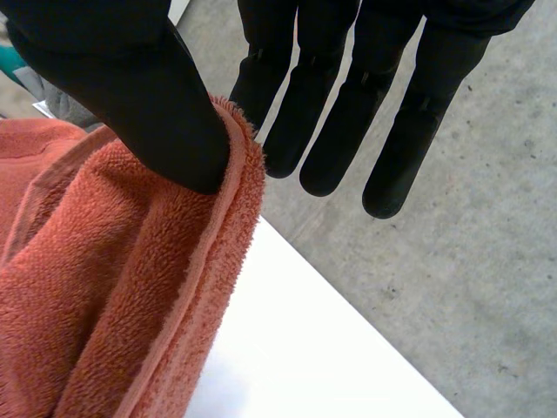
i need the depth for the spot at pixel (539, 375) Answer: 21.1 inches
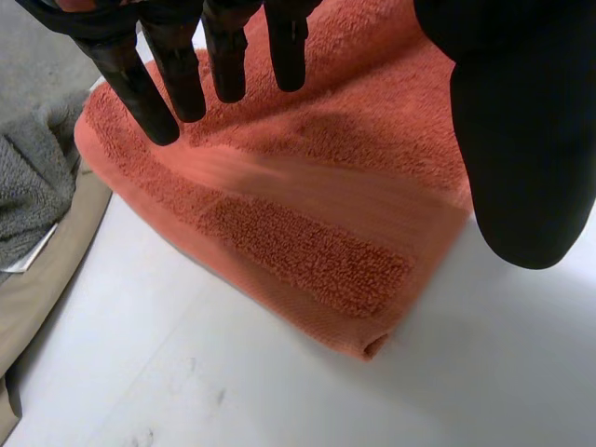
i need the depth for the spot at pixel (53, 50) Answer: 21.1 inches
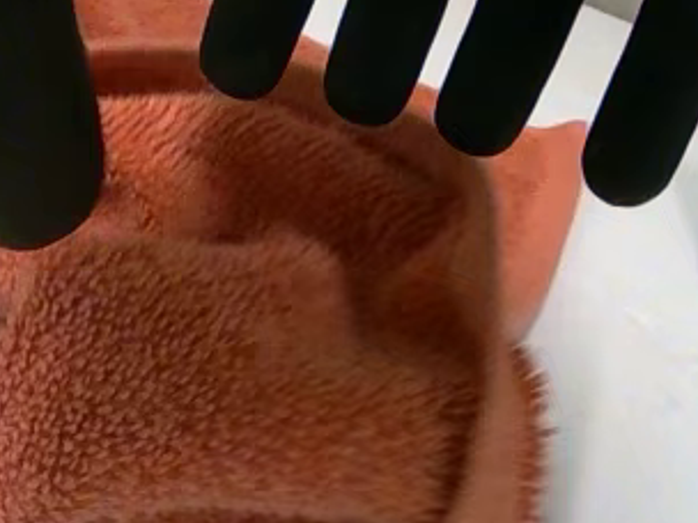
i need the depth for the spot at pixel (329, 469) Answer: 5.3 inches
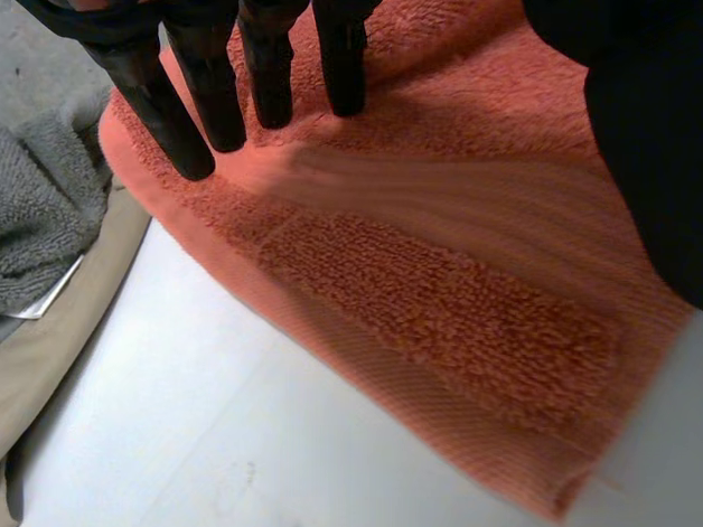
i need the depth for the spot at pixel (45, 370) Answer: 8.1 inches
